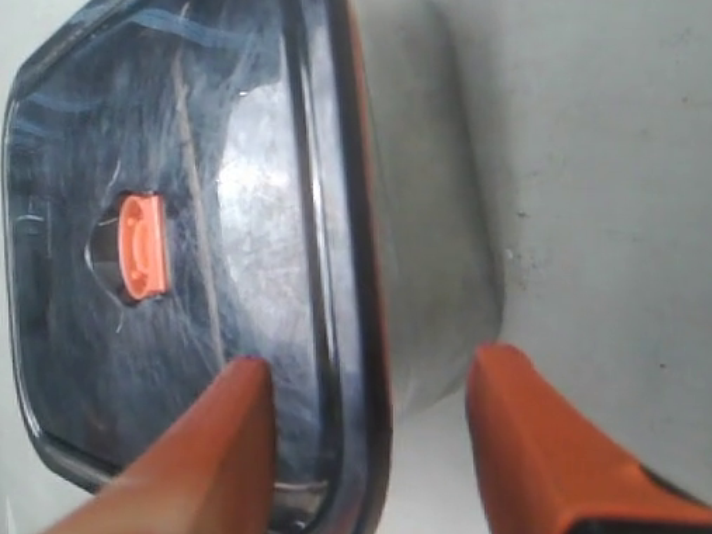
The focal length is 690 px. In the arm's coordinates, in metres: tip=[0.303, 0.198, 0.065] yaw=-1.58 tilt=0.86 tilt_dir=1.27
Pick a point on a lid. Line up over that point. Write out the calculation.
Lid: pixel (188, 211)
Spot straight below the gripper: (610, 328)
Offset right in the picture ≈ -0.067 m
Offset up in the picture ≈ 0.028 m
Picture right, in the arm's axes = (cos(yaw), sin(yaw)) = (cos(-1.58), sin(-1.58)) = (-0.009, -1.000)
Picture up, in the arm's axes = (-sin(yaw), cos(yaw)) = (1.000, -0.009)
Move = offset right · picture right + offset up · picture up = -0.067 · (-0.009, -1.000) + 0.028 · (1.000, -0.009) = (0.029, 0.067) m
New position = tip + move = (0.303, 0.198) + (0.029, 0.067) = (0.332, 0.265) m
Length of the move = √(0.029² + 0.067²) = 0.073 m
Already lined up (within 0.02 m)? 0.073 ≥ 0.02, so no
